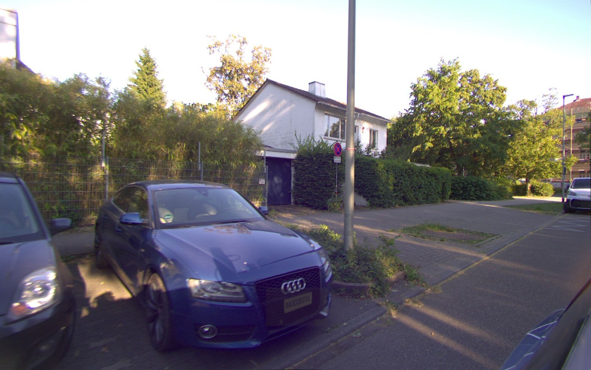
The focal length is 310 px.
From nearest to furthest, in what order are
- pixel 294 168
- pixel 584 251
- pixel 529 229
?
pixel 584 251, pixel 529 229, pixel 294 168

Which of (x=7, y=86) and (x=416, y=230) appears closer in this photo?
(x=7, y=86)

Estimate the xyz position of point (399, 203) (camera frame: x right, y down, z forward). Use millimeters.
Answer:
(5710, 1093, 16201)

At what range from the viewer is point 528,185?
35.0m

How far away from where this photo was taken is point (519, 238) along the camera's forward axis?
26.7 ft

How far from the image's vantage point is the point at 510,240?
7792 millimetres

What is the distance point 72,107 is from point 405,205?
1474cm

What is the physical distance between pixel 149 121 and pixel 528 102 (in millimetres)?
39750

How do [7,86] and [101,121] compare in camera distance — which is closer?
[7,86]

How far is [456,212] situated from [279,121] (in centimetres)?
1222

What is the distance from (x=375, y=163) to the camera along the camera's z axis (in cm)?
1515

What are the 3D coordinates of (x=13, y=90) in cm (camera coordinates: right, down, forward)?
(-578, -181, 636)

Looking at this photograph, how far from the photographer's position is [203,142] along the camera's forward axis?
32.2ft

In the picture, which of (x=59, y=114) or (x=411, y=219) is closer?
(x=59, y=114)

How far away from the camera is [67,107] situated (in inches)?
264

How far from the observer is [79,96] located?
24.3 ft

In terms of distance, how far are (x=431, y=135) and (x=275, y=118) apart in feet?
49.6

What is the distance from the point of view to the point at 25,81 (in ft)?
20.9

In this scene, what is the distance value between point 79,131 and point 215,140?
12.8ft

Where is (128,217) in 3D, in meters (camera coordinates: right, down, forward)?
(-1.78, 0.38, 3.34)

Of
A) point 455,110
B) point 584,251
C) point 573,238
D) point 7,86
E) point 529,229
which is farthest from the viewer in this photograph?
point 455,110

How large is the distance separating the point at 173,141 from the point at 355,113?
607 cm

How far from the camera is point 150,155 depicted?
8473 mm
